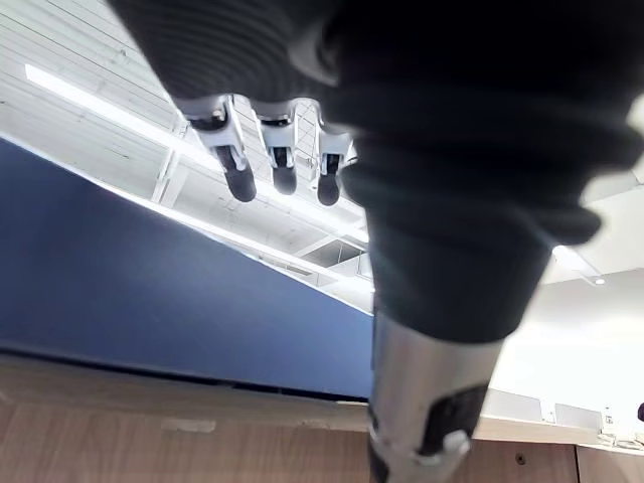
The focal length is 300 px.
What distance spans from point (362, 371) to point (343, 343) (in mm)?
17

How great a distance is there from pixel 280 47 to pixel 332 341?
95 millimetres

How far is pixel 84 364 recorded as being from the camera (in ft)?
0.199

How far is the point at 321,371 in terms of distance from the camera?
11.0 centimetres

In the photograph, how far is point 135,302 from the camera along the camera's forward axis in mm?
78

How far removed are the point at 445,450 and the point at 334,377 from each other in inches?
2.05

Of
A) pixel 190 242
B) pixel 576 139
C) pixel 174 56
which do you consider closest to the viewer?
pixel 576 139

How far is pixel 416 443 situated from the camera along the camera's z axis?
0.233ft

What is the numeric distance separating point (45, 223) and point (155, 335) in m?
0.035

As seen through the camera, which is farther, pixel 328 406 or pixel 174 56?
pixel 328 406

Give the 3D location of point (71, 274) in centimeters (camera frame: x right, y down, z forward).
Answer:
(-5.2, 0.5, 6.1)

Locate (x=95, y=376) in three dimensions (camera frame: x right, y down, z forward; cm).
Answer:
(-5.3, 2.9, 6.8)

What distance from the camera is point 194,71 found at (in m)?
0.075

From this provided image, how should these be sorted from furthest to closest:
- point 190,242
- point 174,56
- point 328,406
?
point 328,406 > point 190,242 > point 174,56

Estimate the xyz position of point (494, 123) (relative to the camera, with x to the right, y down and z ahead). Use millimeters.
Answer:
(25, -19, 47)

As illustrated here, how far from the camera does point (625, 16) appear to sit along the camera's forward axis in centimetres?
4.0

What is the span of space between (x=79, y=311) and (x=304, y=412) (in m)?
0.083

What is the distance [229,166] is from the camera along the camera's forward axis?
14.0 cm

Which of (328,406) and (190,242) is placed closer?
(190,242)

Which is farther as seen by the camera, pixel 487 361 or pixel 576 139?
pixel 487 361

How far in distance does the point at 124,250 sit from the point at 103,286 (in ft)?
0.047

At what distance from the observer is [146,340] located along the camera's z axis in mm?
74

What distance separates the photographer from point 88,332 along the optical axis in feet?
0.202
